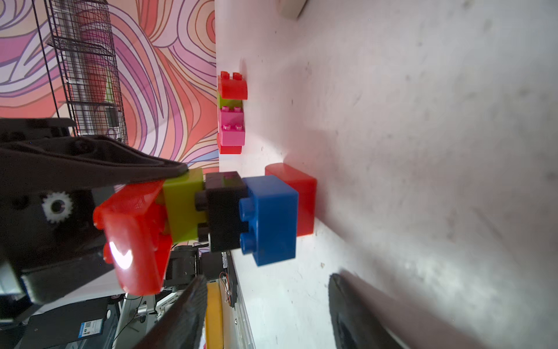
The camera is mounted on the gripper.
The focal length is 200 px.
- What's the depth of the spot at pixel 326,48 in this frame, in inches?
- ~3.6 inches
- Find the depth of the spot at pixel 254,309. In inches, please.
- ~10.9 inches
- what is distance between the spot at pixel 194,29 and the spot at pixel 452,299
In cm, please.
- ~78.5 centimeters
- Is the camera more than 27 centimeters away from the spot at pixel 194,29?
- yes
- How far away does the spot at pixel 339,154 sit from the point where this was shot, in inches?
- ~3.5 inches
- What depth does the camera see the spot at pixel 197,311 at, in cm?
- ~8.2 centimeters
